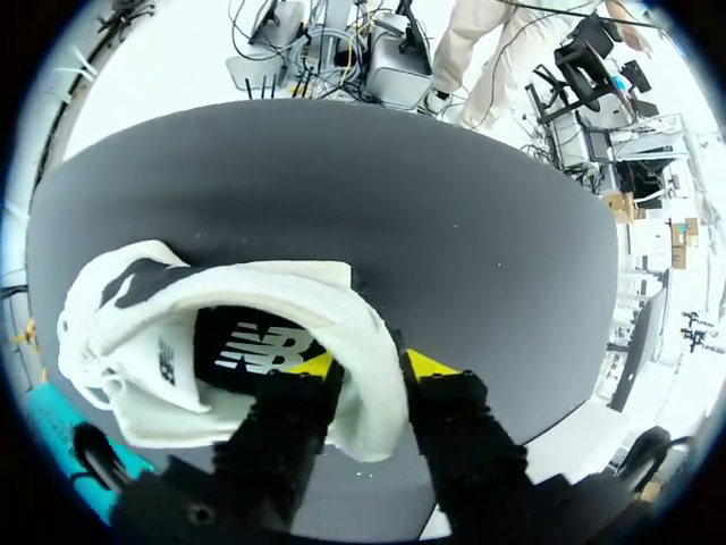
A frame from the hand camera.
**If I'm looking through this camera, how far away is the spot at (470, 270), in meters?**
approximately 0.191 m

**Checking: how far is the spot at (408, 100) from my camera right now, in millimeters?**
approximately 779 mm

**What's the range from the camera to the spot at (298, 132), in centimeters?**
approximately 15.7 cm

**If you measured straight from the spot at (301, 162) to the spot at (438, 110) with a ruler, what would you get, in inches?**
approximately 45.0 in

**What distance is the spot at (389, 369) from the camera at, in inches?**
approximately 3.5 in

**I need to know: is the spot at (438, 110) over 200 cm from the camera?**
no

